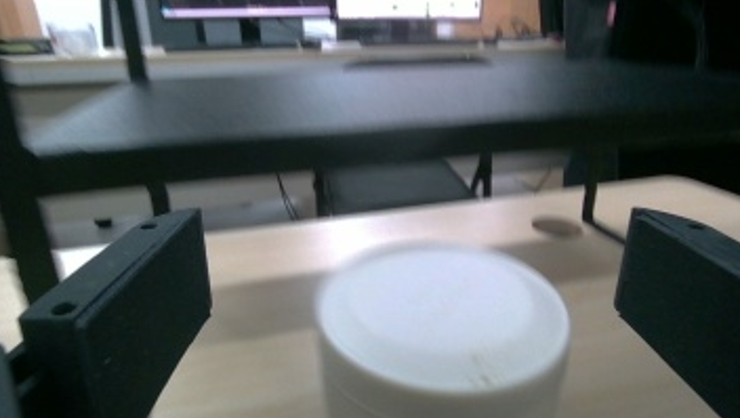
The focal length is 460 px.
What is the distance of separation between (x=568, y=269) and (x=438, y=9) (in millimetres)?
1558

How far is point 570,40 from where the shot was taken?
1.375 metres

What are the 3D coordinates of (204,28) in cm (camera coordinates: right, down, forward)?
(-68.8, -75.4, 186.6)

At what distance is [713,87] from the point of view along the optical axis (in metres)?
0.272

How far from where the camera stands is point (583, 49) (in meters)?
1.355

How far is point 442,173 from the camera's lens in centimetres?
115.7

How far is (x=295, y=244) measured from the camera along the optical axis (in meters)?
0.429

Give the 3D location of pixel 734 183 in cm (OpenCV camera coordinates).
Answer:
(102.1, -7.1, 127.8)

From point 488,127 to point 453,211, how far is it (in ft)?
1.064

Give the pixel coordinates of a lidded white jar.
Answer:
[444, 337]

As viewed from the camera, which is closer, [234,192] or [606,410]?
[606,410]

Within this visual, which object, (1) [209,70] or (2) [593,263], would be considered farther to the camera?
(1) [209,70]

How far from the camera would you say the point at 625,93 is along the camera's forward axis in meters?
0.250

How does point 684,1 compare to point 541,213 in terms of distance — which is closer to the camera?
point 541,213

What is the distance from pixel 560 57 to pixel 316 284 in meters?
1.473

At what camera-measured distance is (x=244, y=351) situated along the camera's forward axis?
29.3cm

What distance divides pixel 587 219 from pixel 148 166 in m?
0.441

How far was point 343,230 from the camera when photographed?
457 millimetres
